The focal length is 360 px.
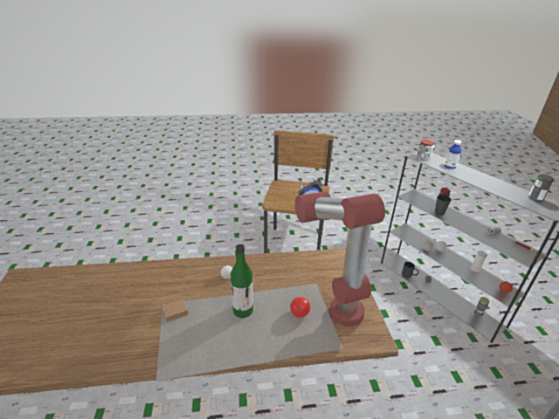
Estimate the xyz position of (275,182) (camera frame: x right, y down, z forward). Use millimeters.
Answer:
(-29, -200, 2680)

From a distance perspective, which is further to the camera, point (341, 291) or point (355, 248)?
point (341, 291)

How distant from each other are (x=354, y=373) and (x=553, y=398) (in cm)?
99.1

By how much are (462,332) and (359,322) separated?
1211mm

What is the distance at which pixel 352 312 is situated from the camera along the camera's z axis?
1278 millimetres

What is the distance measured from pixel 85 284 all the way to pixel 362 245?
3.606 ft

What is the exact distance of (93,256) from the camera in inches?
103.58

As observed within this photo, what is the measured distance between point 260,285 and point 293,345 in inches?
12.11

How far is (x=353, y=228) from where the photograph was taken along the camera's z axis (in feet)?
3.554

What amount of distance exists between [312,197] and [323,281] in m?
0.444

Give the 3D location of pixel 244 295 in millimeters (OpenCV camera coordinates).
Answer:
(-123, 299, 1242)

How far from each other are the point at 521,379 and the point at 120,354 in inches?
77.88

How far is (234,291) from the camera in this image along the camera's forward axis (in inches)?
48.87

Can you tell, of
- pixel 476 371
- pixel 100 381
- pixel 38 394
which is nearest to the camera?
pixel 100 381

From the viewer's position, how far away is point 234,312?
51.47 inches

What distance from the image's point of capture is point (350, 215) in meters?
1.070

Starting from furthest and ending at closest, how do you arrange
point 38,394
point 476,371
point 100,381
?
point 476,371 > point 38,394 > point 100,381

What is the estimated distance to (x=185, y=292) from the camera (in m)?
1.403

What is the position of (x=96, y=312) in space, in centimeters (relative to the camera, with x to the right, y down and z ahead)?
(-67.2, 37.7, 131.3)

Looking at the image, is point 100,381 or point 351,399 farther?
point 351,399

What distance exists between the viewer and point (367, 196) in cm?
108.6

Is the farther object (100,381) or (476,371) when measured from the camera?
(476,371)

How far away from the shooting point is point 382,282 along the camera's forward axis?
2.469 metres
